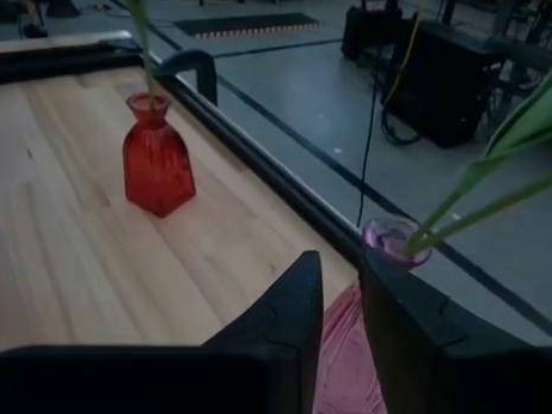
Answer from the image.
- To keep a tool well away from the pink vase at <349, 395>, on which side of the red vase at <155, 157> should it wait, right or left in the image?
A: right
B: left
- B
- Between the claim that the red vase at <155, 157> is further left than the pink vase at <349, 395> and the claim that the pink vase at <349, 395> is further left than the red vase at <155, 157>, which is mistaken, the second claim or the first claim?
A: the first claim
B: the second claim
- B
